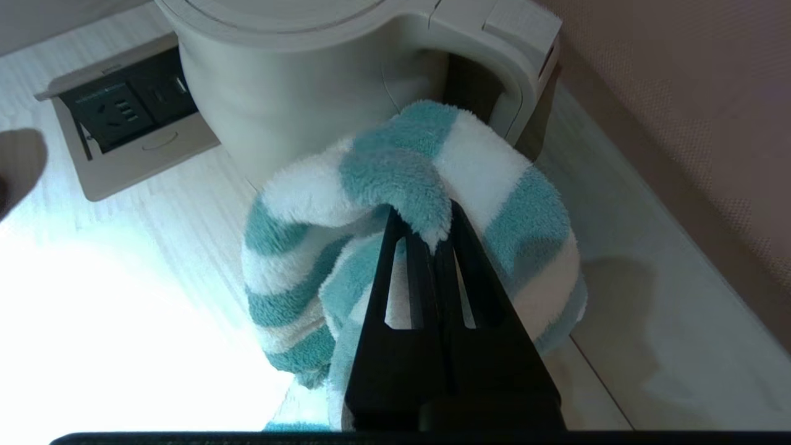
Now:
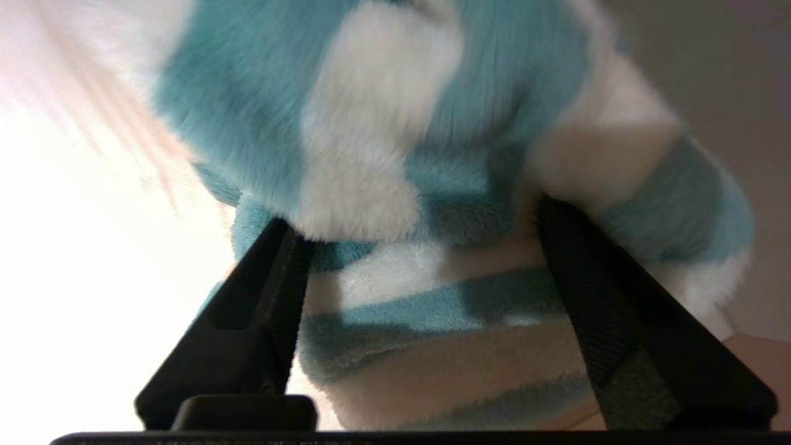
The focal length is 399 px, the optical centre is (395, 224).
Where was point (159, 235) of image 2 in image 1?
[217, 387]
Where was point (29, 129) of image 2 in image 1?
[130, 310]
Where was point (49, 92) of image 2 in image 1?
[145, 282]
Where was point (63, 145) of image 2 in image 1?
[152, 321]
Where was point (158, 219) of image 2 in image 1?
[217, 374]
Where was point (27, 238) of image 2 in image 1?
[122, 393]
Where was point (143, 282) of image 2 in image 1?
[205, 424]
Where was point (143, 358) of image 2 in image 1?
out of view
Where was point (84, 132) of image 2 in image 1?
[167, 311]
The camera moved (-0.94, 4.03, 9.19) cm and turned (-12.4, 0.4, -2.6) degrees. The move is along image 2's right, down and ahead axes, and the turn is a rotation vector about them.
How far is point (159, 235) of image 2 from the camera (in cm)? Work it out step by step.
Same point in image 1: (217, 387)
Lens distortion: small
With the camera's turn undone = (217, 387) rotated by (12.4, -0.4, 2.6) degrees = (219, 286)
Shift in x = 219 - 159 = 60 px
Pixels from centre = 219 - 395 = -176 px
Depth = (focal length · move right - pixels from centre · move ahead) / shift = (399 · (-0.94) - (-176) · 9.19) / 60 = (-375.06 - (-1617.44)) / 60 = 1242.38 / 60 = 20.7 cm
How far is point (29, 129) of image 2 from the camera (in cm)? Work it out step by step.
Same point in image 1: (130, 310)
Lens distortion: small
With the camera's turn undone = (130, 310) rotated by (12.4, -0.4, 2.6) degrees = (130, 211)
Shift in x = 130 - 29 = 101 px
Pixels from centre = 130 - 395 = -265 px
Depth = (focal length · move right - pixels from centre · move ahead) / shift = (399 · (-0.94) - (-265) · 9.19) / 101 = (-375.06 - (-2435.35)) / 101 = 2060.29 / 101 = 20.4 cm
